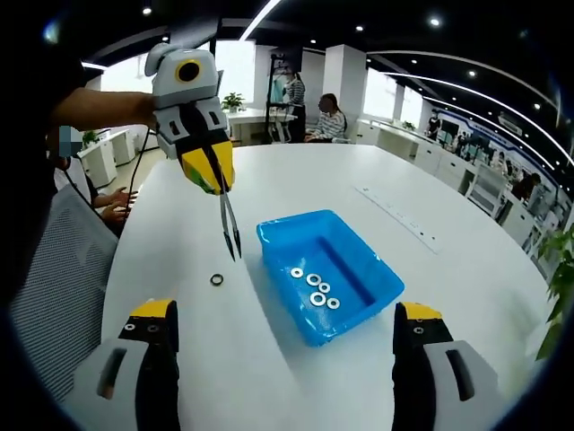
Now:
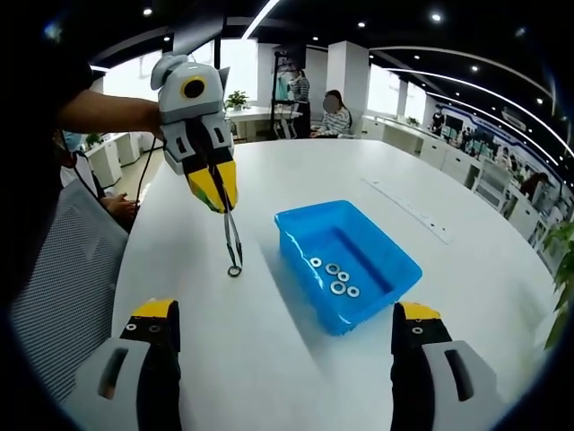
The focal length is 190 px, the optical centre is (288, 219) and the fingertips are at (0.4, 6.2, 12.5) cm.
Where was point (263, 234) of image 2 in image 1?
[246, 243]
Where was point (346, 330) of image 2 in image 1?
[324, 342]
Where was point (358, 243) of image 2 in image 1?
[341, 254]
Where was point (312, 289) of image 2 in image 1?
[292, 300]
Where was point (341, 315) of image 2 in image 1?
[319, 327]
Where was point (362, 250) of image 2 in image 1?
[346, 260]
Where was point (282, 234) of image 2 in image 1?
[265, 244]
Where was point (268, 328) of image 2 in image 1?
[248, 337]
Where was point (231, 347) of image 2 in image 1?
[214, 353]
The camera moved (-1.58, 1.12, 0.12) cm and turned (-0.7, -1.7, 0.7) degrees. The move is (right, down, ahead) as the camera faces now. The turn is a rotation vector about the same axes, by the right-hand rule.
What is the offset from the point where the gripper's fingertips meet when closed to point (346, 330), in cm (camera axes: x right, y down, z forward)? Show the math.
Match in image 1: (324, 342)
Lens distortion: too large to triangulate
Depth ≈ 15.9 cm
Right of the camera ≈ 5.8 cm
Down from the camera ≈ 11.1 cm
From the fingertips = (right, down, depth) - fingertips = (5.8, 11.1, 15.9) - (0.4, 6.2, 12.5) = (5.4, 4.9, 3.4) cm
Would the fingertips close on that exact spot? no
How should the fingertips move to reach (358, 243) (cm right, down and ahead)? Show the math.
Match in image 1: (341, 254)
Lens distortion: too large to triangulate
Depth ≈ 27.0 cm
Right of the camera ≈ 10.6 cm
Down from the camera ≈ 3.6 cm
From the fingertips = (right, down, depth) - fingertips = (10.6, 3.6, 27.0) - (0.4, 6.2, 12.5) = (10.2, -2.6, 14.5) cm
Would the fingertips close on that exact spot? no
